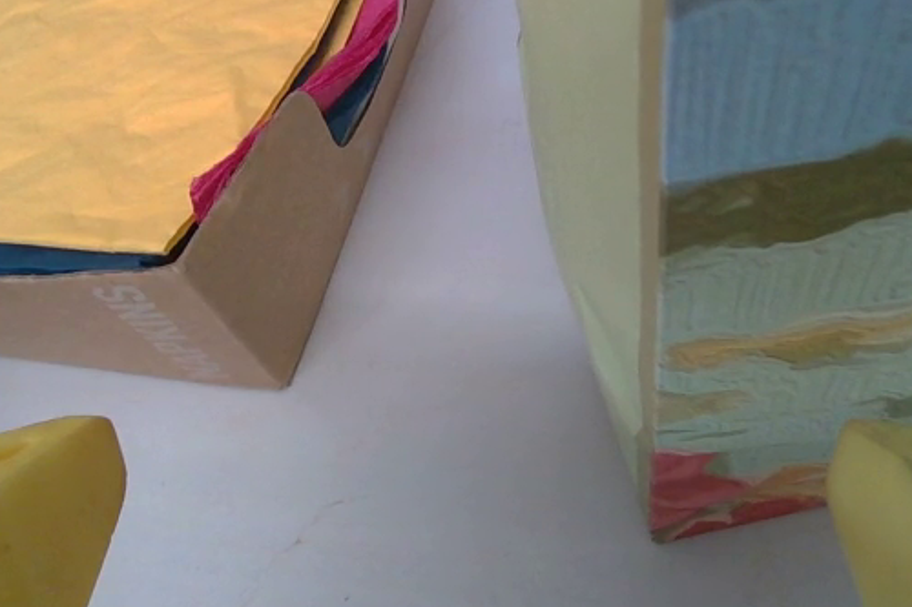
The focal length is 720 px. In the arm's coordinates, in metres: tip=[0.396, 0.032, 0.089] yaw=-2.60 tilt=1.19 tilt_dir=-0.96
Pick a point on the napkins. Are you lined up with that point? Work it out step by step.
Napkins: at (103, 37)
Going straight down, the gripper lands at: (538, 591)
Error right in the image ≈ -0.125 m
Error up in the image ≈ 0.152 m
Image right, in the arm's axes = (cos(yaw), sin(yaw)) = (cos(-2.60), sin(-2.60)) = (-0.857, -0.516)
Image up, in the arm's axes = (-sin(yaw), cos(yaw)) = (0.516, -0.857)
Move = error right × image right + error up × image up = -0.125 × (-0.857, -0.516) + 0.152 × (0.516, -0.857) = (0.186, -0.066) m
Goal = tip + move = (0.396, 0.032) + (0.186, -0.066) = (0.582, -0.034) m
Length of the move = √(0.186² + (-0.066)²) = 0.197 m
Lined up (within 0.02 m)? 0.197 ≥ 0.02, so no
